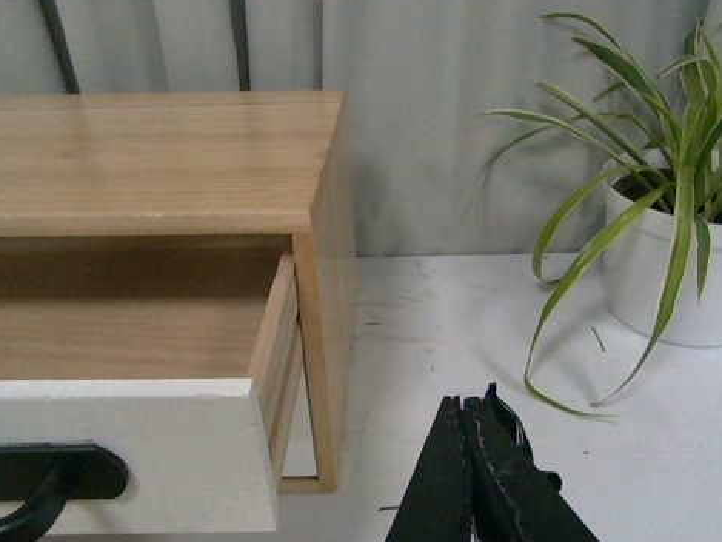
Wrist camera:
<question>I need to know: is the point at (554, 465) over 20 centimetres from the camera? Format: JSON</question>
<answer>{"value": true}</answer>
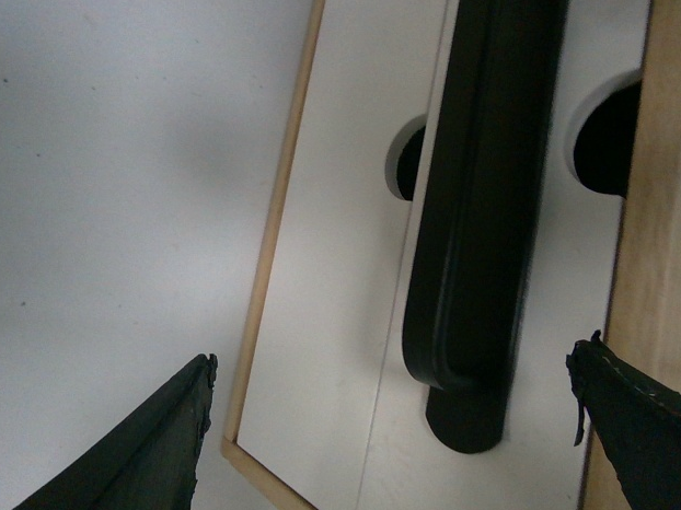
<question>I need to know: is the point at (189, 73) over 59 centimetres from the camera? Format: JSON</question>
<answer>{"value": false}</answer>
